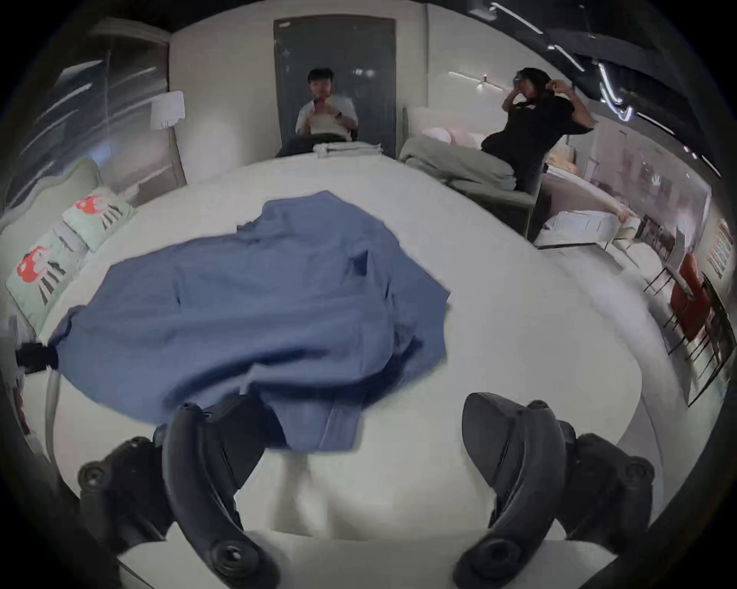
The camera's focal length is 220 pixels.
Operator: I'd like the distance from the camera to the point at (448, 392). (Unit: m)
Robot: Roughly 0.143 m
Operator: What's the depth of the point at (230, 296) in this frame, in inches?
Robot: Roughly 7.6 in
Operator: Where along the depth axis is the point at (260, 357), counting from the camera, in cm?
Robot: Roughly 18.0 cm
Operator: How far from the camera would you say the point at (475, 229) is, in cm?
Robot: Roughly 33.0 cm
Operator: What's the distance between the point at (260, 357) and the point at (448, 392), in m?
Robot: Roughly 0.163 m
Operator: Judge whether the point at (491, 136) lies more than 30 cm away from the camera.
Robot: Yes
